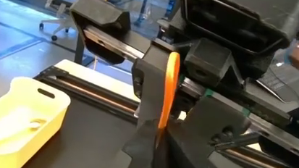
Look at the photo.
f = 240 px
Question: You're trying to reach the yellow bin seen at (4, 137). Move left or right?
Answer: Left

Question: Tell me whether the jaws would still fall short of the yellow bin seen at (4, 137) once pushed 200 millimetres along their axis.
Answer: Yes

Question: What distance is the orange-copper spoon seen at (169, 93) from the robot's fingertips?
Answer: 21 millimetres

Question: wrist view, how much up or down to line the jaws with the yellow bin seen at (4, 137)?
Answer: 191 millimetres down

